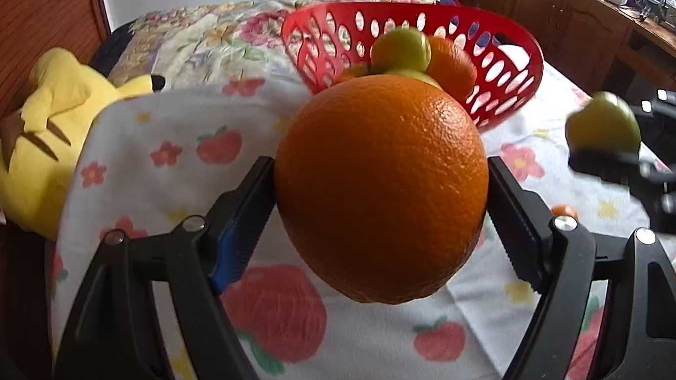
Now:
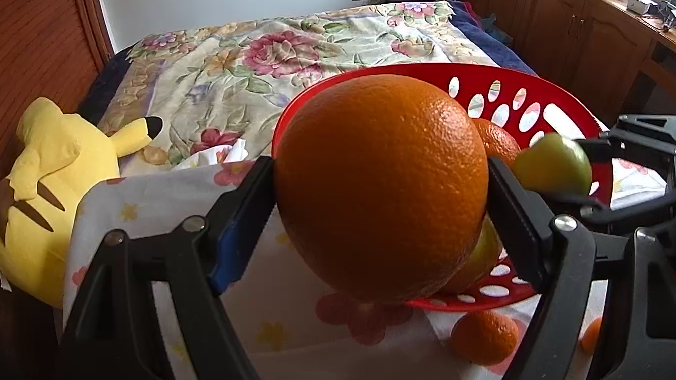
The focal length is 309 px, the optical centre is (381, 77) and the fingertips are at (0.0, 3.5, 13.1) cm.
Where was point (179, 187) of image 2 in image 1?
[190, 97]
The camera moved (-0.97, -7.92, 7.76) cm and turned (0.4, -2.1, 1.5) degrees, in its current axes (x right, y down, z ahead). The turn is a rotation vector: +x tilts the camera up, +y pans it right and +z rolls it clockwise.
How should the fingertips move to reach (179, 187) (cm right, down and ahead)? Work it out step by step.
In image 1: (190, 97)
Lens distortion: too large to triangulate
Depth by eye ≈ 24.8 cm
Right of the camera ≈ -20.4 cm
Down from the camera ≈ 11.1 cm
From the fingertips = (right, down, depth) − fingertips = (-20.4, 11.1, 24.8) − (0.0, 3.5, 13.1) = (-20.4, 7.6, 11.7) cm
Would the fingertips close on that exact spot? no
